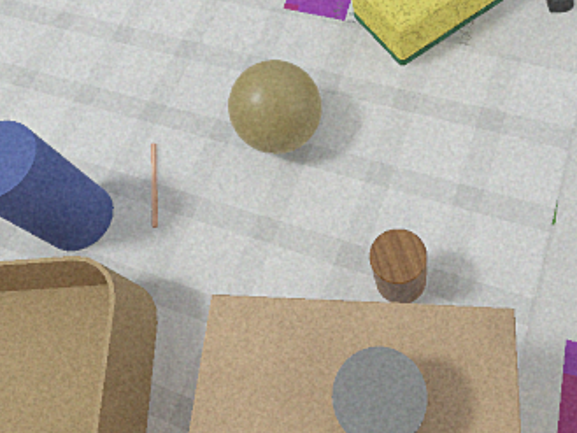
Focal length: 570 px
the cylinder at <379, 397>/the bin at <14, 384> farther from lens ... bin
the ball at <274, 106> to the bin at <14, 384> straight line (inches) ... 8.5
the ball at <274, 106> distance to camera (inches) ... 12.6
